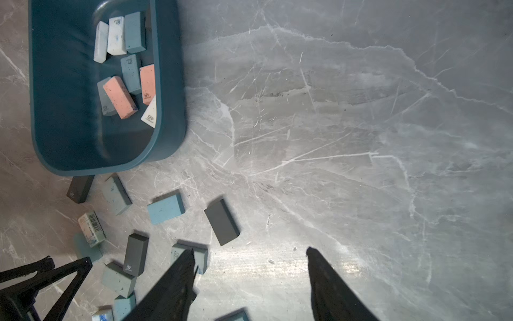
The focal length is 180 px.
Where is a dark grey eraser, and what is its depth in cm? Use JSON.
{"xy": [138, 241], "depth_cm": 23.3}
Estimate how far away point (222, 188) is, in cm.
22.3
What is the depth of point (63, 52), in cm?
22.8
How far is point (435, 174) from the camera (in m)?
0.179
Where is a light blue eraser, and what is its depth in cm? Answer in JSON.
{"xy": [166, 209], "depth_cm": 22.6}
